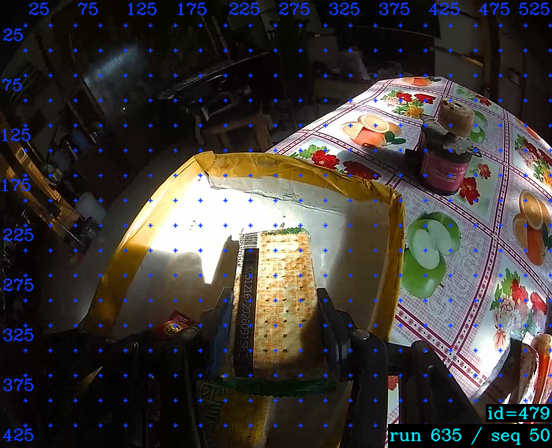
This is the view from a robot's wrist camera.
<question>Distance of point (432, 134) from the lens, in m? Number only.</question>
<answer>0.13</answer>
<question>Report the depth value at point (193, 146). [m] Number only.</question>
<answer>2.01</answer>
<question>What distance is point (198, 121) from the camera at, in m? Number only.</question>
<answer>1.78</answer>
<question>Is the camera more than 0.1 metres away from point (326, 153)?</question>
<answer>yes</answer>
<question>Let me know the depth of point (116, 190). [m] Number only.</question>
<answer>2.03</answer>
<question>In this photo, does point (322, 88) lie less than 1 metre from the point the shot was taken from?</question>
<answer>no</answer>
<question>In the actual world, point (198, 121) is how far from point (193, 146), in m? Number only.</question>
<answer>0.32</answer>
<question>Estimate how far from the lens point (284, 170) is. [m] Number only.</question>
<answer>0.16</answer>
